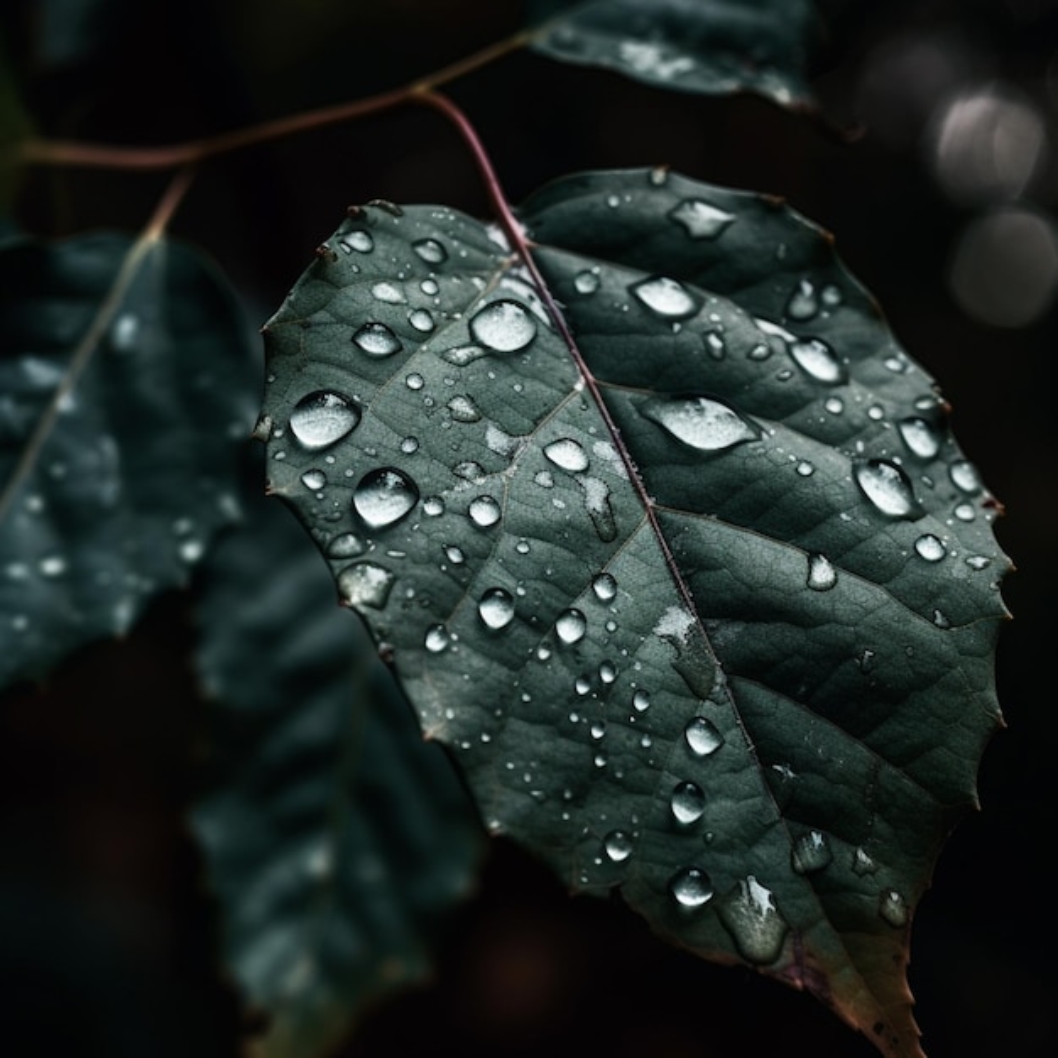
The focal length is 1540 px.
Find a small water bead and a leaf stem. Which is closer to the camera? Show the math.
Small water bead: at (700, 423), depth ~ 10.4 cm
Leaf stem: at (249, 132), depth ~ 12.9 cm
Comparison: 10.4 < 12.9
Closer: small water bead
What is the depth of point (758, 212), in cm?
11.1
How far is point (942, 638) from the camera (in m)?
0.096
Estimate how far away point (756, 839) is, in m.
0.093
